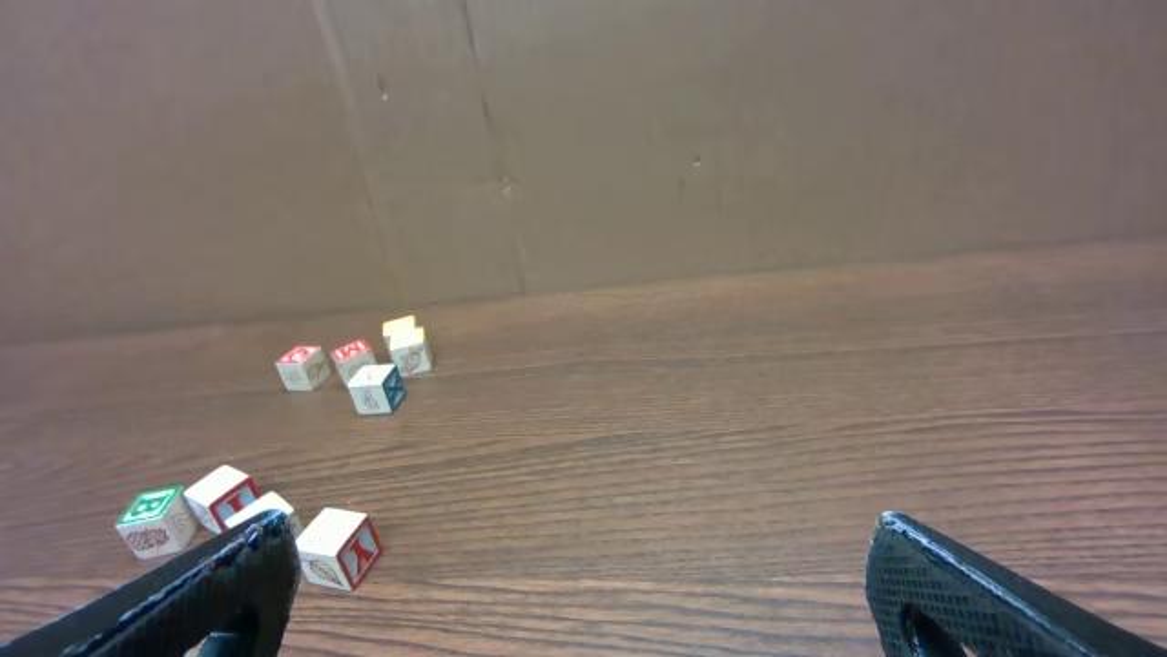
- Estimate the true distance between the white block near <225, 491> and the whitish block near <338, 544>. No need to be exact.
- Straight line: 11 centimetres.
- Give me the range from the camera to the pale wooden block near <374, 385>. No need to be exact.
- Close to 47 centimetres.
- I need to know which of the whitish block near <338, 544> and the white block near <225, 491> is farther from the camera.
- The white block is the more distant one.
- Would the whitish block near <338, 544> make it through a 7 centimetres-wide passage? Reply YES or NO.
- YES
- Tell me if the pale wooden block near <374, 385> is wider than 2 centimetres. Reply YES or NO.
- YES
